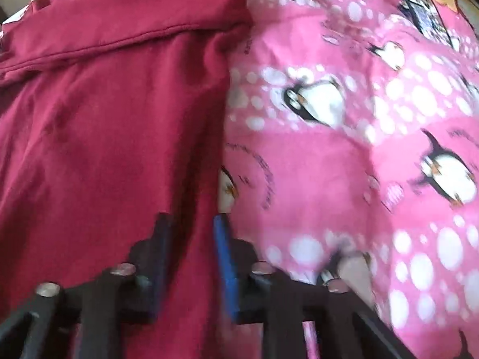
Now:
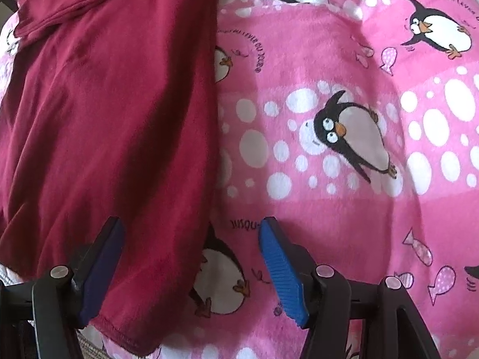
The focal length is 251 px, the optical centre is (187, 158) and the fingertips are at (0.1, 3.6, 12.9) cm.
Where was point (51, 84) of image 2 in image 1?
[25, 154]
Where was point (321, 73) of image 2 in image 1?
[329, 221]
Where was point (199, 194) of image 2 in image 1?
[200, 348]
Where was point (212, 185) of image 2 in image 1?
[211, 336]
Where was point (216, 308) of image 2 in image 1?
out of view
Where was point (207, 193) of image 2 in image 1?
[207, 347]
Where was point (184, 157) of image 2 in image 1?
[182, 301]
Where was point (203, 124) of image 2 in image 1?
[204, 267]
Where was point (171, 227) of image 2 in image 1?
out of view
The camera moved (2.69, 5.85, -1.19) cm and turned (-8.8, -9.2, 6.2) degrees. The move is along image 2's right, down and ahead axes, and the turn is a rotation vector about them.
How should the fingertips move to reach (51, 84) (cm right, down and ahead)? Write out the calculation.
Match in image 1: (25, 154)
Lens distortion: too large to triangulate
Estimated depth ≈ 23.5 cm
Right of the camera ≈ -14.7 cm
Down from the camera ≈ -8.0 cm
Offset = (right, down, depth) − fingertips = (-14.7, -8.0, 23.5) − (0.1, 3.6, 12.9) = (-14.8, -11.6, 10.6) cm
Is that point where the fingertips would close? no
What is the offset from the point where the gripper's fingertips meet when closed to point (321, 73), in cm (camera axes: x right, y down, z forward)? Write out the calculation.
Match in image 1: (329, 221)
Lens distortion: too large to triangulate
Estimated depth ≈ 12.9 cm
Right of the camera ≈ 8.0 cm
Down from the camera ≈ -5.1 cm
Offset = (right, down, depth) − fingertips = (8.0, -5.1, 12.9) − (0.1, 3.6, 12.9) = (7.9, -8.7, 0.0) cm
Is that point where the fingertips would close? no
